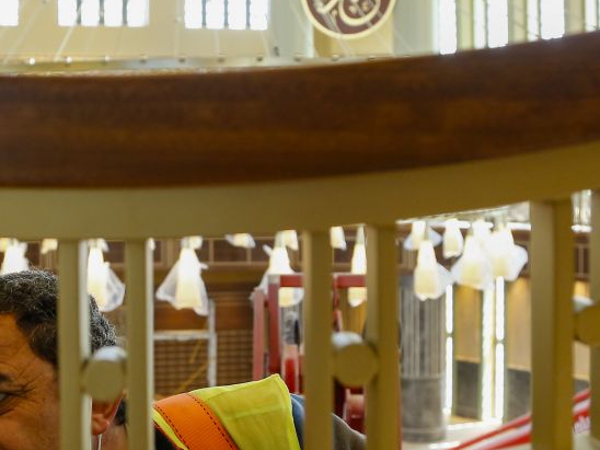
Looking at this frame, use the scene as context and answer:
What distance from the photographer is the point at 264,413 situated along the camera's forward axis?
139 centimetres

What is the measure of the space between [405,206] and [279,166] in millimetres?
95

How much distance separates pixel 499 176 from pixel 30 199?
0.32 meters

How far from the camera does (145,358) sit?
0.69m

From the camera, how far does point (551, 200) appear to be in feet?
2.52

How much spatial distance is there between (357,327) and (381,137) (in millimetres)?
13105

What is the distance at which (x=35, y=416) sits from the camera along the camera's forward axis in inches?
43.1

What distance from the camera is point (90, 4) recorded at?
17.1 meters

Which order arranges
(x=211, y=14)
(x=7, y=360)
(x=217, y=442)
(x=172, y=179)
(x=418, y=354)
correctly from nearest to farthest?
(x=172, y=179) → (x=7, y=360) → (x=217, y=442) → (x=418, y=354) → (x=211, y=14)

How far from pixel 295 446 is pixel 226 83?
791mm

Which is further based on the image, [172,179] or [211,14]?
[211,14]

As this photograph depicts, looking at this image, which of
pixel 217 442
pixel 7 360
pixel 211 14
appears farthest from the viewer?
pixel 211 14

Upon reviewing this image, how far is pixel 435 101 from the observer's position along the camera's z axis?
0.69 m

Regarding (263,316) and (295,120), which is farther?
(263,316)

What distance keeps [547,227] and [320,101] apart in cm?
22

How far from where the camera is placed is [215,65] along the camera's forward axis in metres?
9.42

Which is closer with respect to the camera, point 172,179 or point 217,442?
point 172,179

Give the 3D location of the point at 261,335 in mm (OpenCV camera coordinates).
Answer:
(-277, 788, 7384)

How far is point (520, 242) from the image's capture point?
12678 millimetres

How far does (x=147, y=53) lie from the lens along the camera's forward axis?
690 inches

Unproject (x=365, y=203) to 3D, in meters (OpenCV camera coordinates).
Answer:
(0.04, -0.01, 0.71)

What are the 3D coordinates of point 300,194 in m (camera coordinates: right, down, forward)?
(0.00, -0.02, 0.69)

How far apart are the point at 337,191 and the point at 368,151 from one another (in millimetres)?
34
